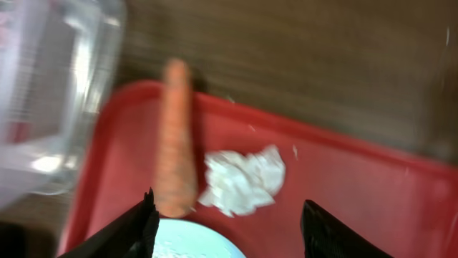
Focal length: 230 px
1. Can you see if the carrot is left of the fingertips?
Yes.
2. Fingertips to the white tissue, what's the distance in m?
Straight-line range from the fingertips to the white tissue: 0.107 m.
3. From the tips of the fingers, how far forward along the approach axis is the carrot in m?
In the gripper's forward direction, the gap from the tips to the carrot measures 0.081 m.
